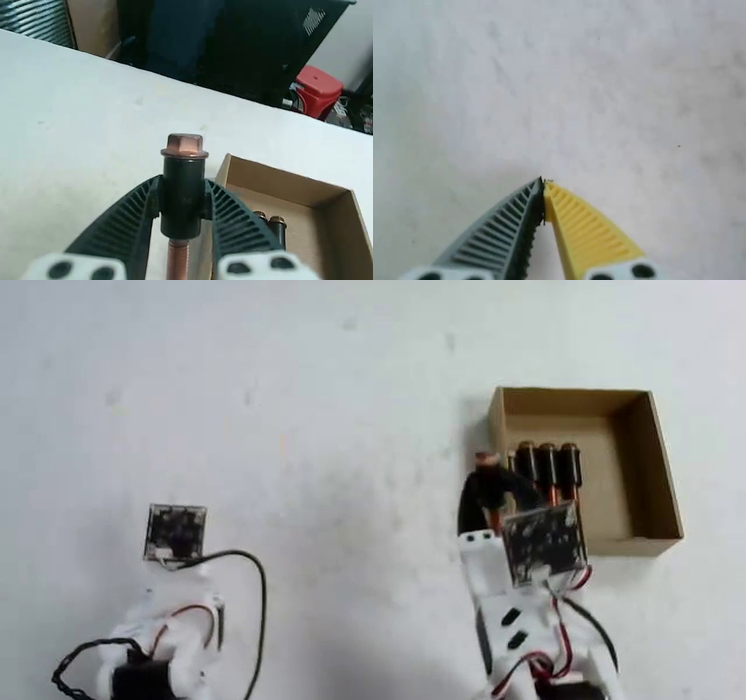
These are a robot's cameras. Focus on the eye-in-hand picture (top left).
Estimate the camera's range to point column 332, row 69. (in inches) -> 76.9 inches
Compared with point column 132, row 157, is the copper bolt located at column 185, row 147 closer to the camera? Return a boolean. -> True
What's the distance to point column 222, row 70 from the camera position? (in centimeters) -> 81.1 centimeters
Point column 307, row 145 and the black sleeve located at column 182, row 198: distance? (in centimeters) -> 37.8 centimeters
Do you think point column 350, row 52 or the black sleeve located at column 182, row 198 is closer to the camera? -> The black sleeve located at column 182, row 198
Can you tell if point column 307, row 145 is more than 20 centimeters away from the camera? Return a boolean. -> True
